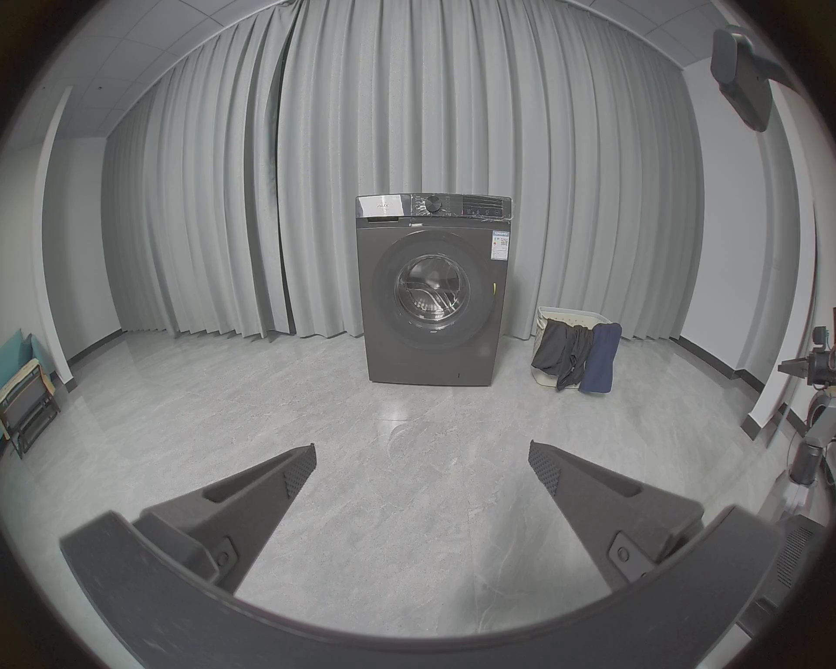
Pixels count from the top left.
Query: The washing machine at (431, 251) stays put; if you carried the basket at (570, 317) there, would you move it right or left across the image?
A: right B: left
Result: B: left
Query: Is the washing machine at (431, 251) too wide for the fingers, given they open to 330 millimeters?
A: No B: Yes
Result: B: Yes
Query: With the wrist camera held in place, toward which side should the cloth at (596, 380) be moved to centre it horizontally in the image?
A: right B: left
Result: B: left
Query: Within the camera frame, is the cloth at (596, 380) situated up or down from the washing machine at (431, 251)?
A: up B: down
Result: B: down
